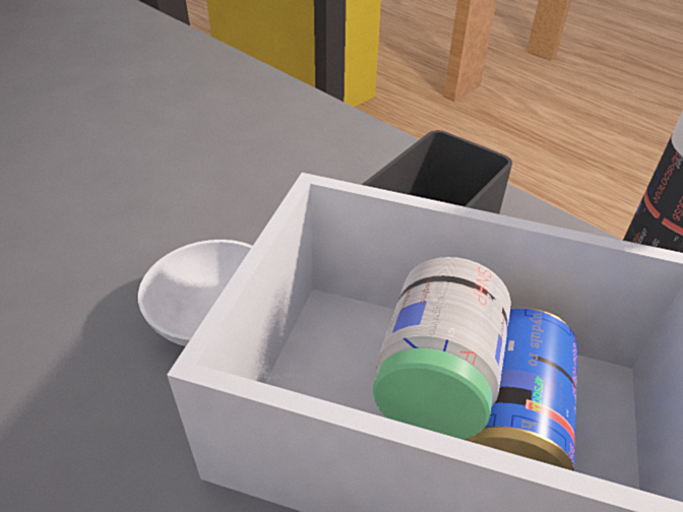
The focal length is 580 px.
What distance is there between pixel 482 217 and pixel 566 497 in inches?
8.02

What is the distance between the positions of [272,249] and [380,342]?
138 millimetres

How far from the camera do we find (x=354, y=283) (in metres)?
0.502

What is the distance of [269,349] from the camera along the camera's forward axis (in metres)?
0.442

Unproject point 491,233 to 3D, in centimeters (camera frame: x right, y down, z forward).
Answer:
(11.0, -1.7, 42.0)

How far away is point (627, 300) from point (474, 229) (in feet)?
0.413

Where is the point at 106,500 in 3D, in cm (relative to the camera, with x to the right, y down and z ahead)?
(-15.4, 16.0, 38.6)

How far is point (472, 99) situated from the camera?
2.137 metres

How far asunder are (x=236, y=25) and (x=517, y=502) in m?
2.071

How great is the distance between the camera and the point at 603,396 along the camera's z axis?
443mm

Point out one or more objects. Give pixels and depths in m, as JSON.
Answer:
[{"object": "jar", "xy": [444, 348], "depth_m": 0.324}]

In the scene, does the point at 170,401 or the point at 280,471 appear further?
the point at 170,401

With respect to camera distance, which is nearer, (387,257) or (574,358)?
(574,358)

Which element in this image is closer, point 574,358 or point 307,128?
point 574,358

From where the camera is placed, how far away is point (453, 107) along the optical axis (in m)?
2.089

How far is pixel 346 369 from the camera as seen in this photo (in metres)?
0.460

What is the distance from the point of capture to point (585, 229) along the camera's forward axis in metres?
0.596

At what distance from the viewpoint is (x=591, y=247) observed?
0.400 meters
